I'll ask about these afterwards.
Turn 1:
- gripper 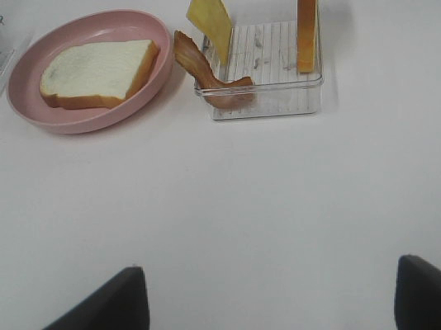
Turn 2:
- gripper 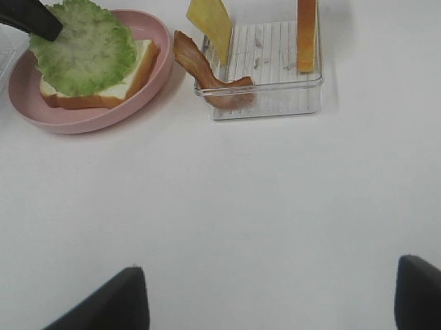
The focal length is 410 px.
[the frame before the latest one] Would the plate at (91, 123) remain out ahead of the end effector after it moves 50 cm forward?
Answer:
no
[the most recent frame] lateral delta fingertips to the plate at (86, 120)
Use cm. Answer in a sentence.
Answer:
The lateral move that lines the hand up with the plate at (86, 120) is 18.4 cm to the left.
